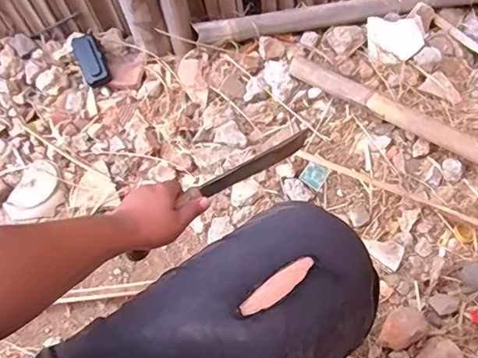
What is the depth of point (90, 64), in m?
0.945
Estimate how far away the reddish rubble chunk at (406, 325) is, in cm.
78.2
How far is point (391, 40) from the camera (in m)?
0.947
